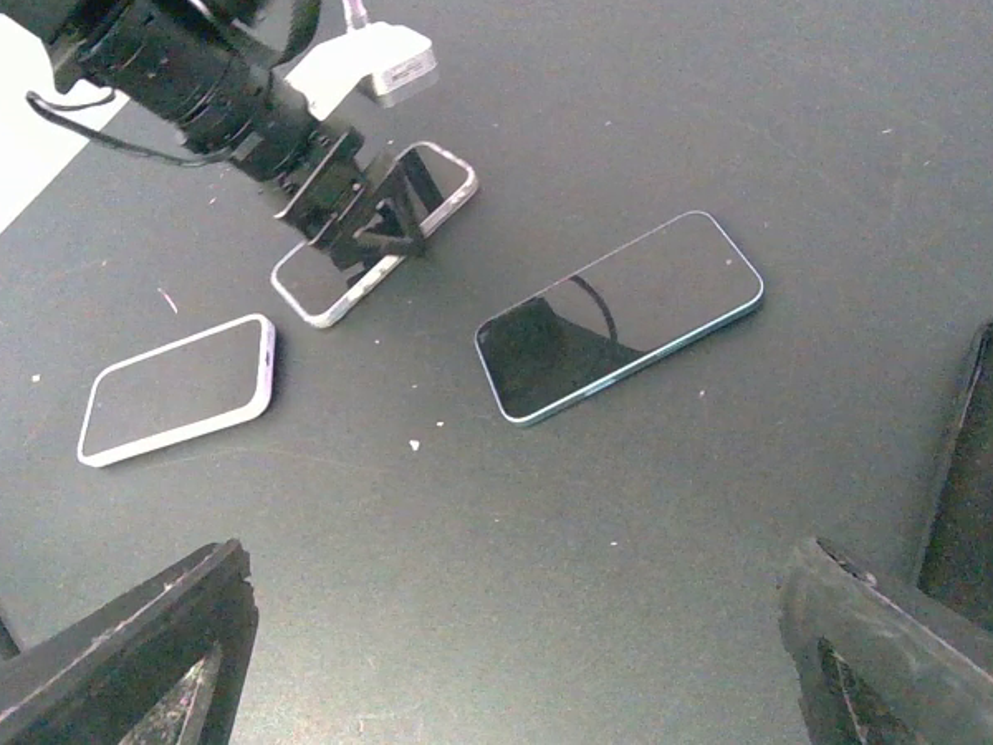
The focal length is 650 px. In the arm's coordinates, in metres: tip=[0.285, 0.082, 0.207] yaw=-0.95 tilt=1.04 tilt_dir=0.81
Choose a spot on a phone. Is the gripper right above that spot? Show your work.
Phone: pixel (679, 282)
Spot straight below the gripper: (673, 687)
Gap right in the picture ≈ 0.030 m
Gap up in the picture ≈ 0.189 m
Picture right, in the arm's axes = (cos(yaw), sin(yaw)) = (cos(-0.95), sin(-0.95)) = (0.582, -0.813)
Picture up, in the arm's axes = (-sin(yaw), cos(yaw)) = (0.813, 0.582)
Move = gap right × picture right + gap up × picture up = 0.030 × (0.582, -0.813) + 0.189 × (0.813, 0.582) = (0.171, 0.086) m
New position = tip + move = (0.285, 0.082) + (0.171, 0.086) = (0.456, 0.168) m
Distance to move = √(0.171² + 0.086²) = 0.191 m
Lined up (within 0.02 m)? 0.191 ≥ 0.02, so no
